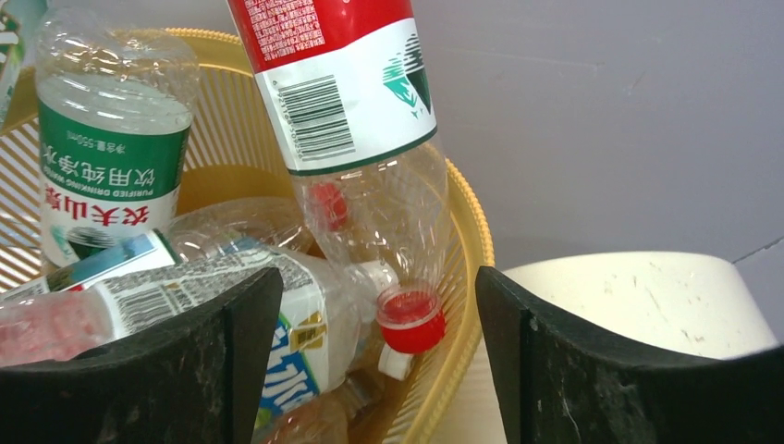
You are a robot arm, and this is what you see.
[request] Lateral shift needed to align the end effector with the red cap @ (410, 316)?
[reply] right by 1.3 cm
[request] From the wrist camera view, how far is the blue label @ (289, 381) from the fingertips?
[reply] roughly 5.4 cm
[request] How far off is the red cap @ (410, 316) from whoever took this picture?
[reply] roughly 16.7 cm
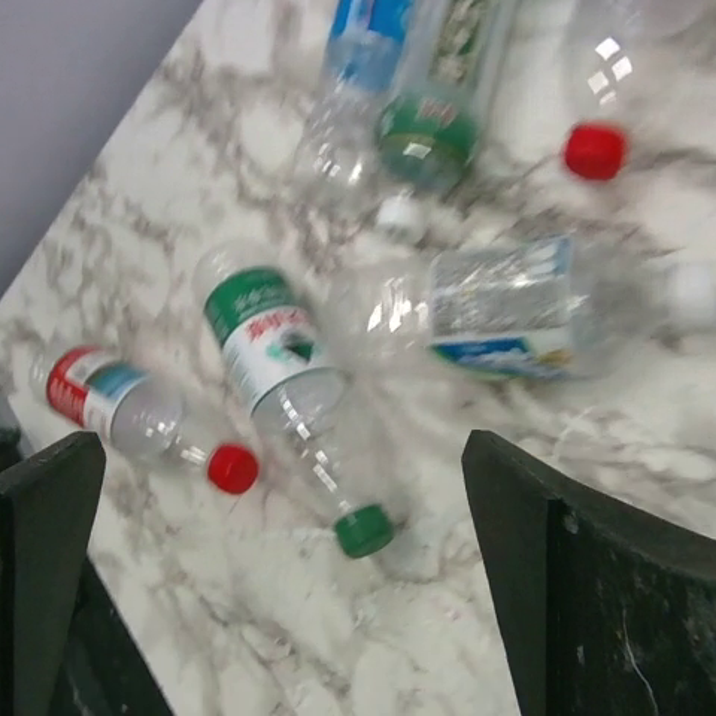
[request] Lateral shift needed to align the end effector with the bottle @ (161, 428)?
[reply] left by 9.5 cm
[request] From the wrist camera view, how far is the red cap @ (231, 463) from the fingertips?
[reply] roughly 26.5 cm
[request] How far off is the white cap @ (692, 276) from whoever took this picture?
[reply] roughly 28.6 cm
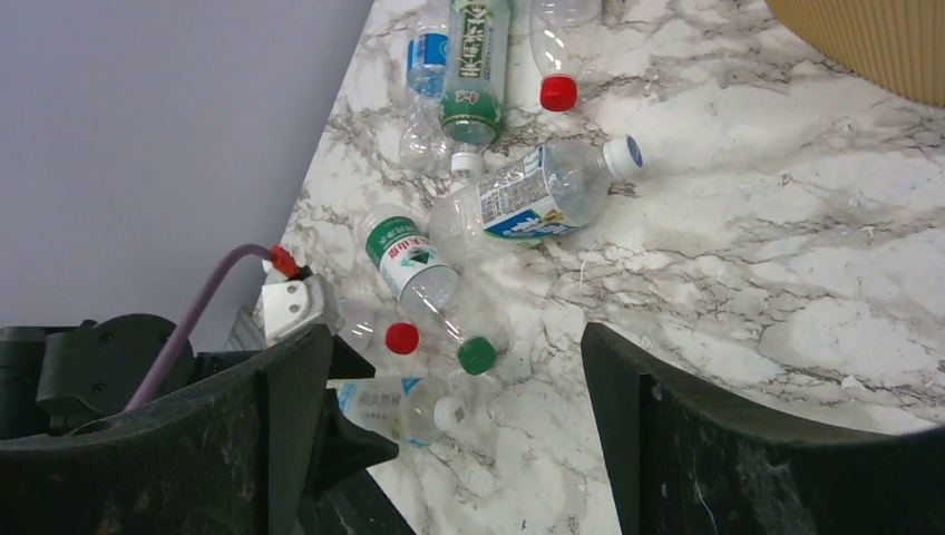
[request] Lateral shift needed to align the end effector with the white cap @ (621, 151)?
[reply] right by 11.5 cm
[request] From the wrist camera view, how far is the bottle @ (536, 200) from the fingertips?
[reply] roughly 24.3 cm
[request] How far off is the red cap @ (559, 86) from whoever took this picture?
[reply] roughly 40.8 cm
